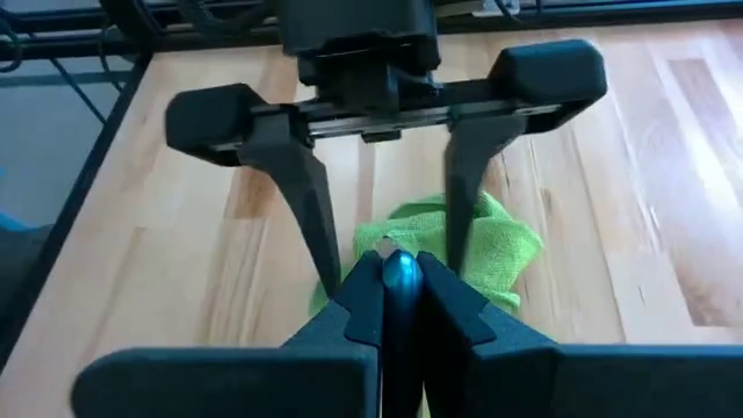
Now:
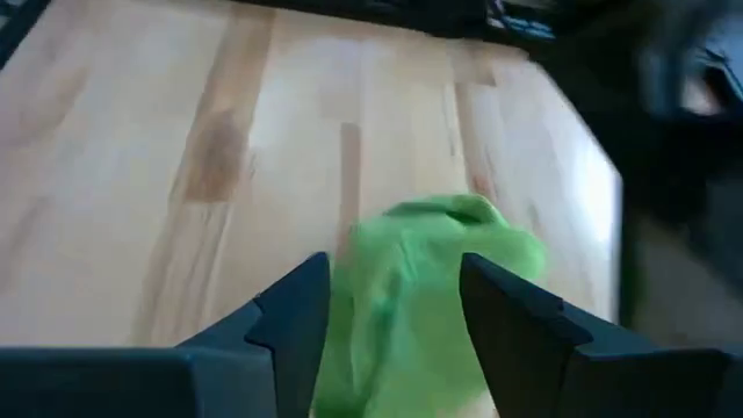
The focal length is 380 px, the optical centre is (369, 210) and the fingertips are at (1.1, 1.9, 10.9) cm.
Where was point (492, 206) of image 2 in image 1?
[492, 198]
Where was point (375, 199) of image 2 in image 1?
[385, 203]
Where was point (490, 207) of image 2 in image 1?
[488, 200]
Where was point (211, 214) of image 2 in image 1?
[254, 227]
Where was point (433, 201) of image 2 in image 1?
[431, 201]
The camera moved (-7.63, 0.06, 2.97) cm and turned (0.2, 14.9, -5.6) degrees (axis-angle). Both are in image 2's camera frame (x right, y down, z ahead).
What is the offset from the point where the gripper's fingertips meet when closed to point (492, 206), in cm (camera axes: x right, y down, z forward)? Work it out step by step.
Same point in image 1: (492, 198)
Lens distortion: small
Without the rotation = (492, 198) rotated by (-0.2, -14.9, 5.6) degrees = (390, 207)
Shift in x = 390 − 492 = -102 px
Pixels from centre = 390 − 369 = 21 px
Depth = (focal length × move right − pixels from centre × move ahead) / shift = (380 × (-7.63) − 21 × 2.97) / (-102) = (-2899.4 − 62.37) / (-102) = -2961.77 / (-102) = 29.0 cm
Right of the camera = (x − centre x) × depth / focal length = (492 − 369) × 29.0 / 380 = 9.4 cm
Down from the camera = (y − centre y) × depth / focal length = (206 − 210) × 29.0 / 380 = -0.3 cm
From the fingertips = (right, down, depth) − fingertips = (9.4, -0.3, 29.0) − (1.1, 1.9, 10.9) = (8.3, -2.2, 18.1) cm
Between the fingers? no
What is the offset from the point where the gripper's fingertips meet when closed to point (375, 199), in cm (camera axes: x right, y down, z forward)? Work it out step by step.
Same point in image 1: (385, 203)
Lens distortion: small
Without the rotation = (385, 203) rotated by (-0.2, -14.9, 5.6) degrees = (286, 201)
Shift in x = 286 − 375 = -89 px
Pixels from centre = 286 − 369 = -83 px
Depth = (focal length × move right − pixels from centre × move ahead) / shift = (380 × (-7.63) − (-83) × 2.97) / (-89) = (-2899.4 − (-246.51)) / (-89) = -2652.89 / (-89) = 29.8 cm
Right of the camera = (x − centre x) × depth / focal length = (375 − 369) × 29.8 / 380 = 0.5 cm
Down from the camera = (y − centre y) × depth / focal length = (199 − 210) × 29.8 / 380 = -0.9 cm
From the fingertips = (right, down, depth) − fingertips = (0.5, -0.9, 29.8) − (1.1, 1.9, 10.9) = (-0.6, -2.8, 18.9) cm
Between the fingers? no
